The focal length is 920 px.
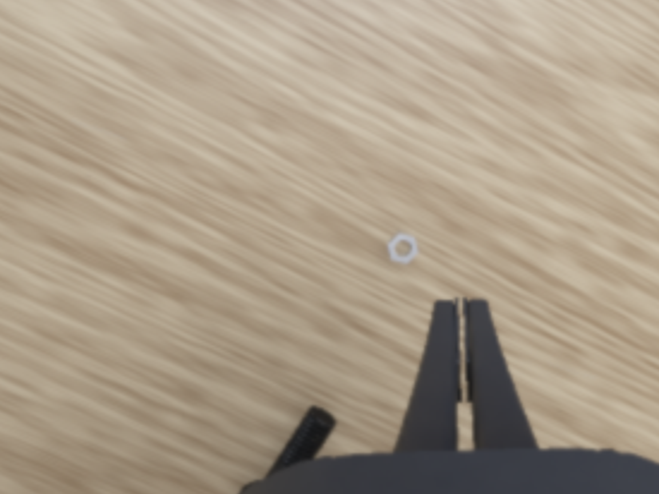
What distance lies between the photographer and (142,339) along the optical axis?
0.338m

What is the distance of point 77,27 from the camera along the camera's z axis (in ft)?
1.013

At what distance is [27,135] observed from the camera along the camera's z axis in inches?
12.51

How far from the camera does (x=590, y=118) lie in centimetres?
32.1

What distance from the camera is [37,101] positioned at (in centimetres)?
31.5

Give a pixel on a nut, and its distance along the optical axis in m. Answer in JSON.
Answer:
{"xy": [406, 255], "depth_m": 0.328}
